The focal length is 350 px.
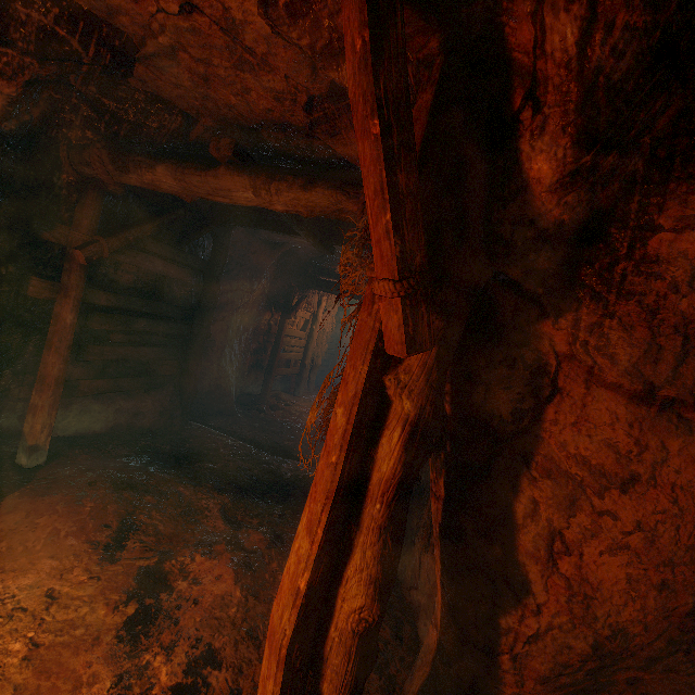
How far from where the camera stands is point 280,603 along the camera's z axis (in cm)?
175

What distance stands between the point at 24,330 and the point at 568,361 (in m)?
5.99

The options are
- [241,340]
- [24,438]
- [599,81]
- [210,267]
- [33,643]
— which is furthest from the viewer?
[241,340]

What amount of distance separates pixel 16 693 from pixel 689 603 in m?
3.87

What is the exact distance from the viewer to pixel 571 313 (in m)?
1.80

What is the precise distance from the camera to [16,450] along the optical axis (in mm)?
4691

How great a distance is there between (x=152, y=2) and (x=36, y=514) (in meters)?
4.68

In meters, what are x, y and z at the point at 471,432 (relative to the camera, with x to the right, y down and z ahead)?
(0.75, 0.51, 2.09)

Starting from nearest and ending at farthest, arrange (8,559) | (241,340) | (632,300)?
(632,300)
(8,559)
(241,340)

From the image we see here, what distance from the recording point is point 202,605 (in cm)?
302

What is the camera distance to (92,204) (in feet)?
14.2

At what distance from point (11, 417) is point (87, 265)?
2.55m

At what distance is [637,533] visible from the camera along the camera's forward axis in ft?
5.49

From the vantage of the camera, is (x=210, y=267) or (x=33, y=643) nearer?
(x=33, y=643)

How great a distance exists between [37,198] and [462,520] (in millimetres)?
5499

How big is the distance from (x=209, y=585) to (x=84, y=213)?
4.48m

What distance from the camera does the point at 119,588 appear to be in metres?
3.03

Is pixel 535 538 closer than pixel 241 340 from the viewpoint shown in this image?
Yes

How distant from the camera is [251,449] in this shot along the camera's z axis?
22.3 ft

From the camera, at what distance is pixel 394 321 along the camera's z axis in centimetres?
149

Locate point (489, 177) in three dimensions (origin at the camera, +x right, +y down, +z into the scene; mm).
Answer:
(678, -813, 1663)

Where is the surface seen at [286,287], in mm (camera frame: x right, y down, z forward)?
(-1859, -1827, 10531)

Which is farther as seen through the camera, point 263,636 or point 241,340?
point 241,340
